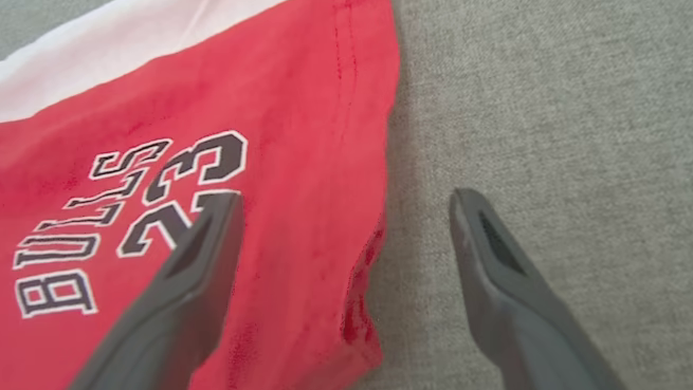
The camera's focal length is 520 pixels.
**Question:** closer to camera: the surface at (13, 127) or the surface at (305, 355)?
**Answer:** surface at (305, 355)

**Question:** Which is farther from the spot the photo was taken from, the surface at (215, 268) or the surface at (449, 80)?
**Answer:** surface at (449, 80)

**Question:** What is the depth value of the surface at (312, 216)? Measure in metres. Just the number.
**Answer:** 0.132

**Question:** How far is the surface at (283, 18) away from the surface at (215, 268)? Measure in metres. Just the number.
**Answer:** 0.102

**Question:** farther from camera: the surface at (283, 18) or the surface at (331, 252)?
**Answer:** surface at (283, 18)

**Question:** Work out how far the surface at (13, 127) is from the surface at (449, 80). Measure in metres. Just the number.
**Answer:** 0.154

